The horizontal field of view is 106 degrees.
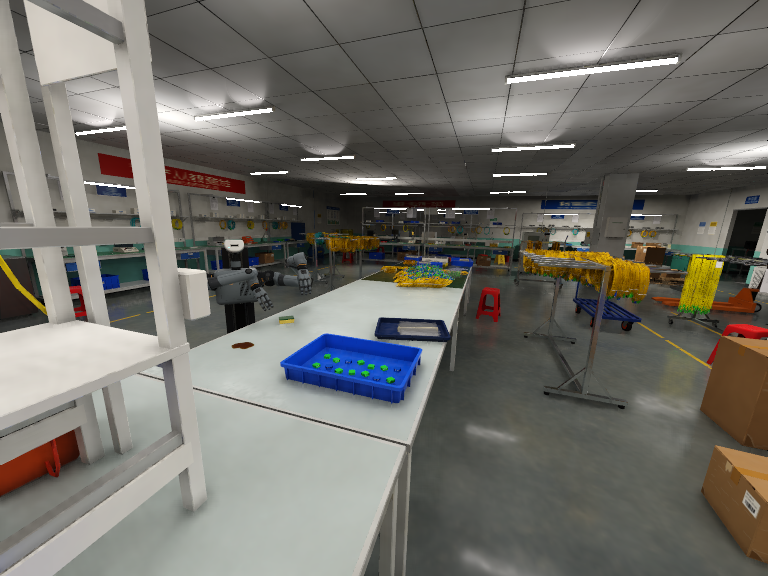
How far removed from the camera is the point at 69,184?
66.6 centimetres

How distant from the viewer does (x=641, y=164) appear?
5779mm

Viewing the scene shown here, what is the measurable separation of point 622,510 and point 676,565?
248mm

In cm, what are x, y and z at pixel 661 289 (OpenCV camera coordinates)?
(688.9, 3.7, 719.8)

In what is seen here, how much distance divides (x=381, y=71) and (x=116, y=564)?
314.1 cm

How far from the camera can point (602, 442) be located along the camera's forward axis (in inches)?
77.17

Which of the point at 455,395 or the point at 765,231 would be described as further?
the point at 765,231

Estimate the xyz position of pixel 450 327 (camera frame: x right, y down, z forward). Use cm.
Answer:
(44.0, 26.2, 191.9)

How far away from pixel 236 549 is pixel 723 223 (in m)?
13.496

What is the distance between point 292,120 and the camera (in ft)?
12.351

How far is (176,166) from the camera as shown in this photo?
647.5cm

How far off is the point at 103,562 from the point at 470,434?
6.244ft

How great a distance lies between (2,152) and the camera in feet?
13.643

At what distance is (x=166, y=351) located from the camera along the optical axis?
568 millimetres

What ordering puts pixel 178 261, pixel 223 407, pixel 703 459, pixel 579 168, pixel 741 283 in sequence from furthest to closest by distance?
pixel 741 283 → pixel 178 261 → pixel 579 168 → pixel 703 459 → pixel 223 407

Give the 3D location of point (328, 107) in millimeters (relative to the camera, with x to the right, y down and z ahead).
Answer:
(-635, -2064, 3316)

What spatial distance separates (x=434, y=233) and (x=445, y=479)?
924.8 centimetres

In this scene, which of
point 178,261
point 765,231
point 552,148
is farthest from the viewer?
point 765,231

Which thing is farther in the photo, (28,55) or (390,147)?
(390,147)

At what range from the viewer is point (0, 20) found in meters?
0.577

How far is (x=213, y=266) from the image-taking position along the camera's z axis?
739.4 cm

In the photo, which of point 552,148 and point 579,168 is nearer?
point 552,148

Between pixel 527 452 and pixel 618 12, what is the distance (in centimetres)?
278.1
